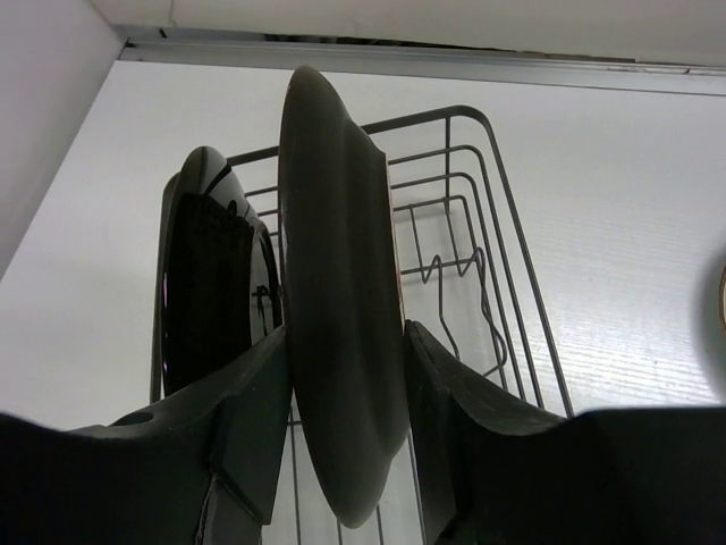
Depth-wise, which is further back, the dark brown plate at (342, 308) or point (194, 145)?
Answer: point (194, 145)
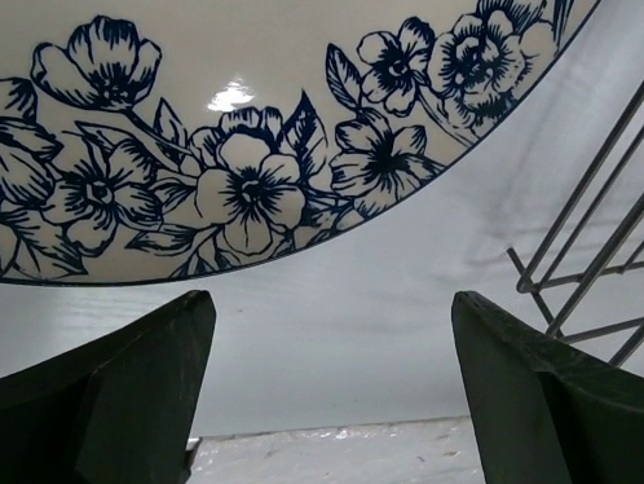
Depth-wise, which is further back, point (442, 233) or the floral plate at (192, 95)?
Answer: point (442, 233)
